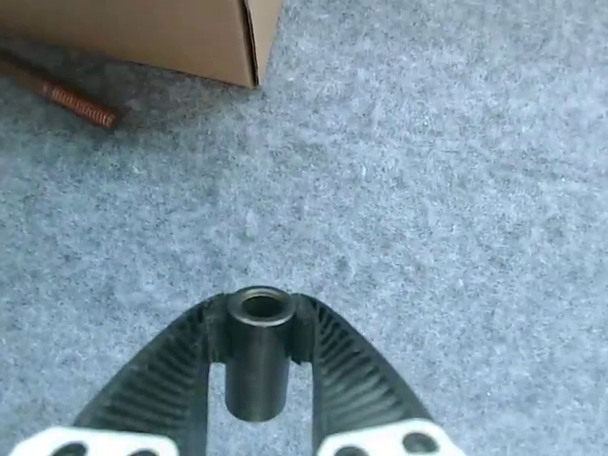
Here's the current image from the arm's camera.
What's the camera's distance to the surface at (123, 15) (centimeters)? Use a full sentence.
The surface at (123, 15) appears at a camera distance of 14.6 centimetres.
Does the surface at (64, 420) appear closer to the camera than the surface at (232, 346) in this picture?
No
Is the upright black sleeve located at (256, 371) less than 8 centimetres from the camera?
No
If you measured straight from the surface at (65, 192) to the upright black sleeve located at (256, 371) with a ruler, what would you get (centimeters)? Use a full sentence.
The actual distance between the surface at (65, 192) and the upright black sleeve located at (256, 371) is close to 12.7 centimetres.
What distance is the surface at (363, 106) from the camera at (centimeters)? Use a full sentence.
Judging by eye, the surface at (363, 106) is 18.9 centimetres from the camera.
How far from the camera would you say the surface at (467, 211) is (centimeters)? Use a full sentence.
Along the camera's viewing axis, the surface at (467, 211) is 18.4 centimetres out.
